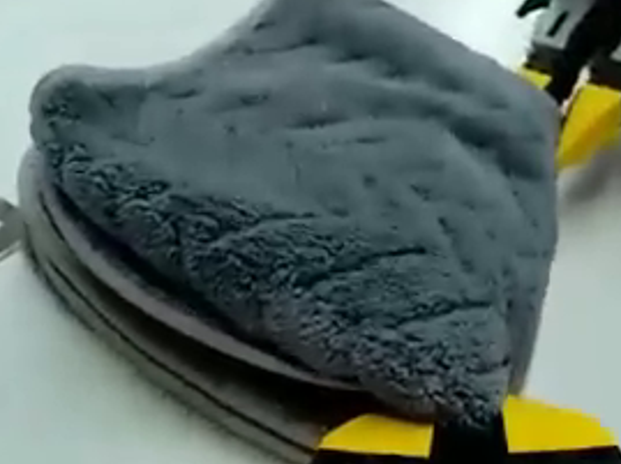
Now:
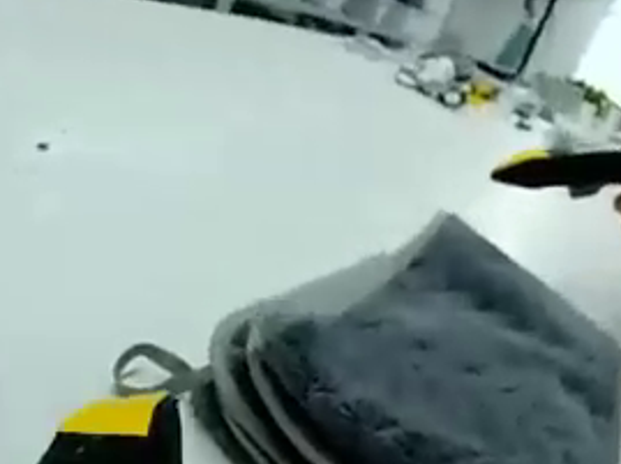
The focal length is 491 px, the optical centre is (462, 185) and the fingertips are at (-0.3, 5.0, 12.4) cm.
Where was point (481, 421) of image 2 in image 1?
[309, 180]
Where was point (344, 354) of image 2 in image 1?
[135, 126]
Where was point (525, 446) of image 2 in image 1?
[375, 209]
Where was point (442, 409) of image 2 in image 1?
[252, 171]
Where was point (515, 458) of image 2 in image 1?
[350, 220]
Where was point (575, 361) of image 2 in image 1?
[475, 108]
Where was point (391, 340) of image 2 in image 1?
[206, 104]
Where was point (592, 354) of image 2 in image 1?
[502, 101]
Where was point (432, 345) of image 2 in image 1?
[263, 100]
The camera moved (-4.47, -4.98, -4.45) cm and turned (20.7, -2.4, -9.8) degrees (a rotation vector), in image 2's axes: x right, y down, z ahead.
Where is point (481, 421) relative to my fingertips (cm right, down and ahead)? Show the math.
Same point in image 1: (309, 180)
Lens distortion: large, but it has little effect on this depth
With the camera's turn undone = (309, 180) rotated by (-20.7, 2.4, 9.8) degrees = (311, 336)
Shift in x = 311 − 481 = -170 px
Pixels from centre = 311 − 462 = -151 px
Depth = (focal length × move right − pixels from centre × move ahead) / shift = (491 × (-4.47) − (-151) × (-4.45)) / (-170) = (-2194.77 − 671.95) / (-170) = -2866.72 / (-170) = 16.9 cm
Right of the camera ≈ 0.7 cm
Down from the camera ≈ 8.9 cm
Offset = (right, down, depth) − fingertips = (0.7, 8.9, 16.9) − (-0.3, 5.0, 12.4) = (1.0, 3.9, 4.5) cm
Would the fingertips close on that exact spot? no
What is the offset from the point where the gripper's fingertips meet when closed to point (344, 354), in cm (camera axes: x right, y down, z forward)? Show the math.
Same point in image 1: (135, 126)
Lens distortion: too large to triangulate
Depth by eye ≈ 16.2 cm
Right of the camera ≈ -4.1 cm
Down from the camera ≈ 5.9 cm
Offset = (right, down, depth) − fingertips = (-4.1, 5.9, 16.2) − (-0.3, 5.0, 12.4) = (-3.8, 0.9, 3.8) cm
Would the fingertips close on that exact spot? no
